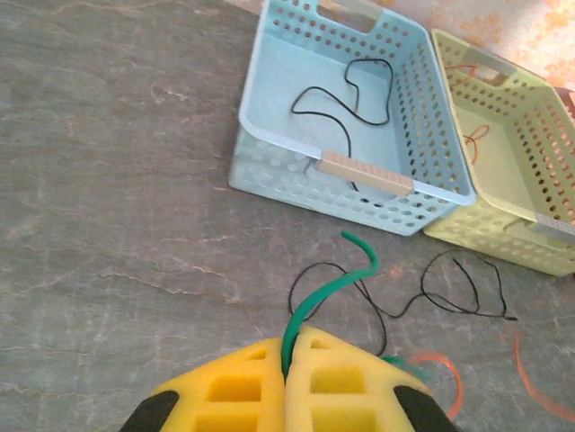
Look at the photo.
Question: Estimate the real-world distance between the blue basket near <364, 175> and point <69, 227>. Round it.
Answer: 22 cm

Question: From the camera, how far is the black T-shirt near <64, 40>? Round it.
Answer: I can't answer that: there isn't a black T-shirt in the photo.

